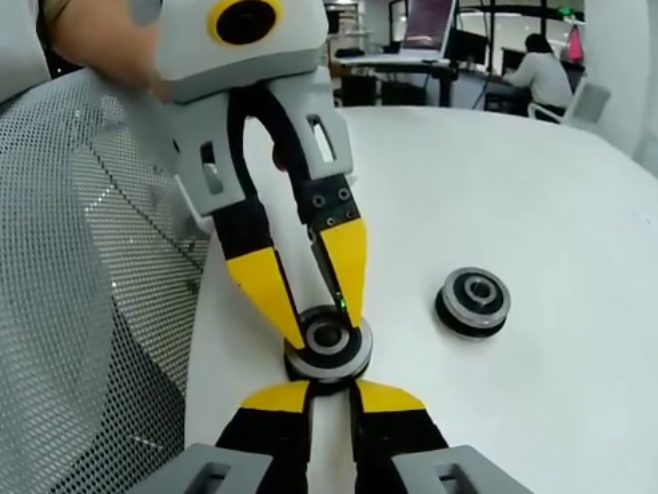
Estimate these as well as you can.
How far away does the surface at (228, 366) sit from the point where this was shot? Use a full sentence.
From the viewpoint of this photo, the surface at (228, 366) is 13.3 centimeters away.
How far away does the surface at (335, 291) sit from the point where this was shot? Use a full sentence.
From the viewpoint of this photo, the surface at (335, 291) is 12.4 centimeters away.
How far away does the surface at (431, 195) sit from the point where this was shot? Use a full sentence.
From the viewpoint of this photo, the surface at (431, 195) is 25.4 centimeters away.
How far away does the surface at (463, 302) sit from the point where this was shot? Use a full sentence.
From the viewpoint of this photo, the surface at (463, 302) is 13.7 centimeters away.
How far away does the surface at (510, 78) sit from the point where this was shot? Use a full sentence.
From the viewpoint of this photo, the surface at (510, 78) is 138.8 centimeters away.
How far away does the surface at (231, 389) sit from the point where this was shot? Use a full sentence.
From the viewpoint of this photo, the surface at (231, 389) is 12.3 centimeters away.
